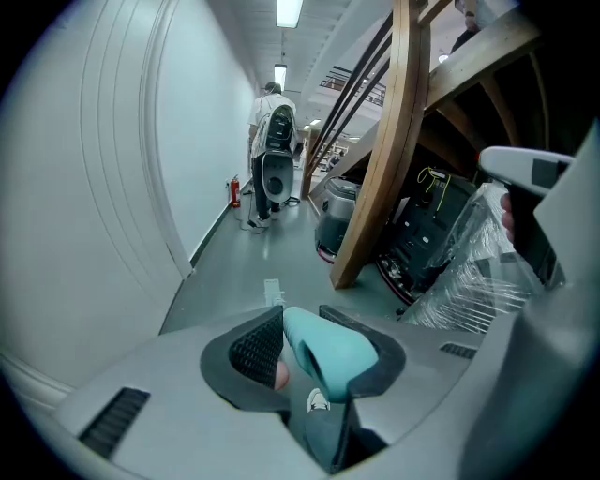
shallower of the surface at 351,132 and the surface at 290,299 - The surface at 290,299
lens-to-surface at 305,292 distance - 107.5 cm
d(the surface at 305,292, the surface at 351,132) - 513.7 cm
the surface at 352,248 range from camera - 89.6 cm
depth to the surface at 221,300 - 90.8 cm
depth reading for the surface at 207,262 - 117.4 cm
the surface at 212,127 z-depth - 106.2 cm
